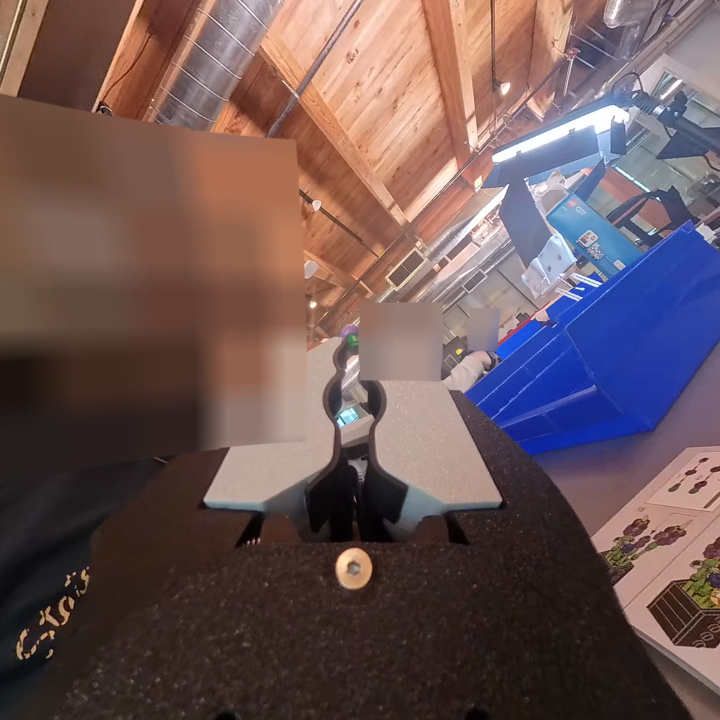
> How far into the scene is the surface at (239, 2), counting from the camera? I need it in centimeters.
It's roughly 132.3 centimeters from the lens.
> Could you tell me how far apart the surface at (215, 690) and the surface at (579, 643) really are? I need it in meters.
Close to 0.049 meters.
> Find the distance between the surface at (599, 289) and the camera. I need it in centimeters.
Depth: 46.1 centimeters.
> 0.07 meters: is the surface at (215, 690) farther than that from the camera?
No
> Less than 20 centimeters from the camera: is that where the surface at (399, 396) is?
Yes
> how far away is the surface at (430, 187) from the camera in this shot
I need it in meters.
The depth is 4.641 meters.
